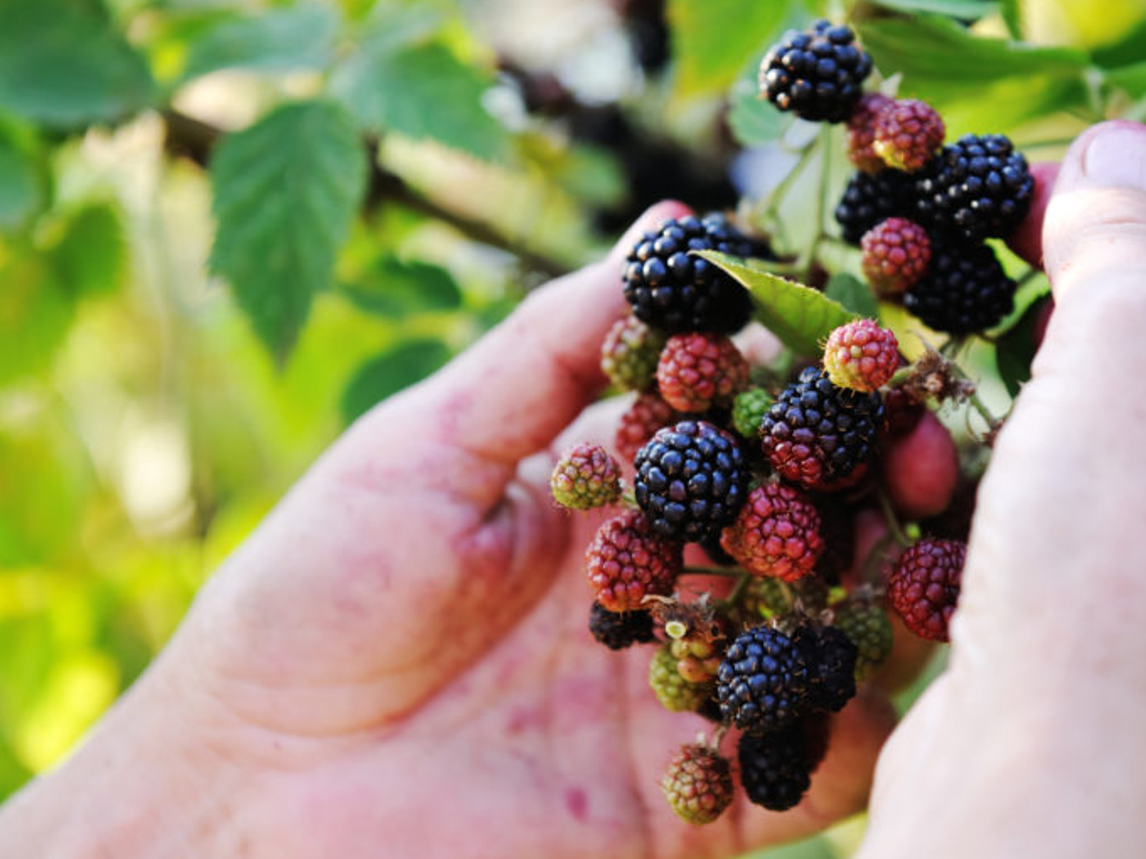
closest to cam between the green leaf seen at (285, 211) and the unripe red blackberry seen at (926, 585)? the unripe red blackberry
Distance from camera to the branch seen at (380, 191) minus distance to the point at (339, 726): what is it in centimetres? ~9.5 cm
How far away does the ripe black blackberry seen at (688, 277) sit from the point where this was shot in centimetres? ~30.7 cm
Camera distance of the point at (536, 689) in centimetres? ~39.9 cm
